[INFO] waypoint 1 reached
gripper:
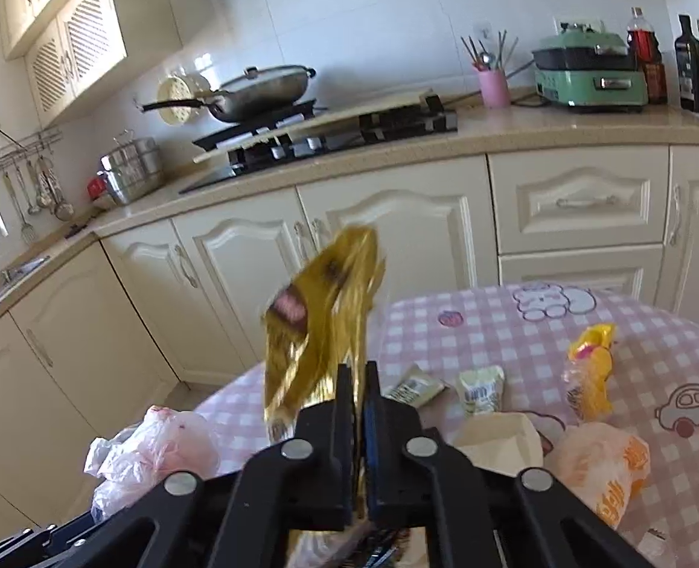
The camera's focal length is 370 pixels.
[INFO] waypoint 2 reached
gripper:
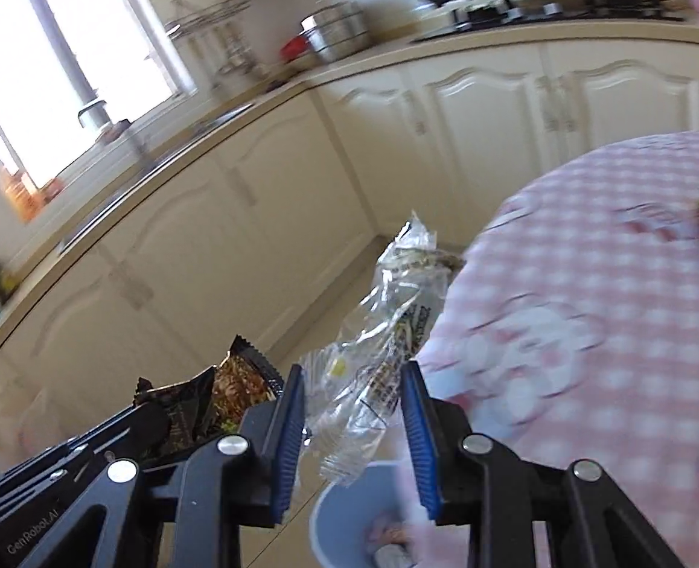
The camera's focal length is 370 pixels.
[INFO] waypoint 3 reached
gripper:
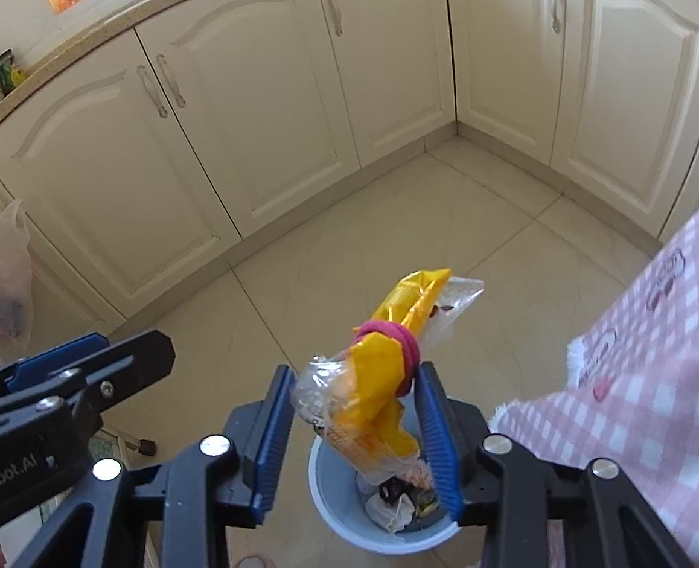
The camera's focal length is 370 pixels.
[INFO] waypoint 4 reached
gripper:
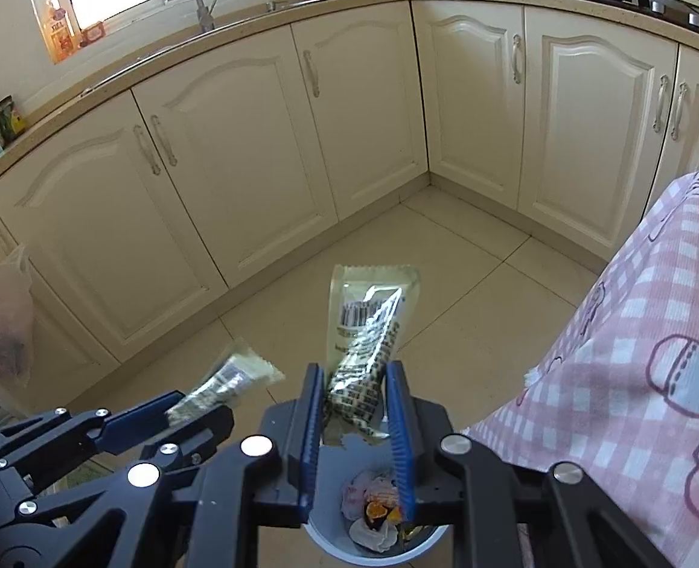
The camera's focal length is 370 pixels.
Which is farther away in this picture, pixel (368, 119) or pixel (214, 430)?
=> pixel (368, 119)
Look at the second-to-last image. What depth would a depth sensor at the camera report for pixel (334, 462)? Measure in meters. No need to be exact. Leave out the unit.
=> 0.55
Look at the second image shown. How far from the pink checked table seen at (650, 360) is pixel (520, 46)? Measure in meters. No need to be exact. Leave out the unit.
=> 0.79
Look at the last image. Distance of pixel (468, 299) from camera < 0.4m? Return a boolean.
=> False
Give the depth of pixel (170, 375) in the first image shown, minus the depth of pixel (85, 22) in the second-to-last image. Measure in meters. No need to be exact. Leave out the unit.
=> 0.59
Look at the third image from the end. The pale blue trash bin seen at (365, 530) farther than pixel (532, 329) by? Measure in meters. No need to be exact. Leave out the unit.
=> 0.50
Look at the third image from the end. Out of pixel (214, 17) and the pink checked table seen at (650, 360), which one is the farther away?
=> pixel (214, 17)
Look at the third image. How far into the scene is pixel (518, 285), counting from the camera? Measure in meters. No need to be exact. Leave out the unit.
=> 0.87
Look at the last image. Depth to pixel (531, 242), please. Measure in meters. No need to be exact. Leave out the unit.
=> 1.12
